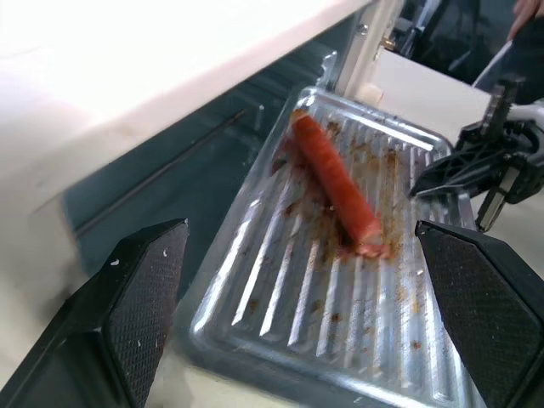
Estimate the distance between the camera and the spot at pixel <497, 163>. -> 0.23 meters
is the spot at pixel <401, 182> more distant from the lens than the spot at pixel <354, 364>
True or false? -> true
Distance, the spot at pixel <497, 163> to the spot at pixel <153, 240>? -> 0.24 meters
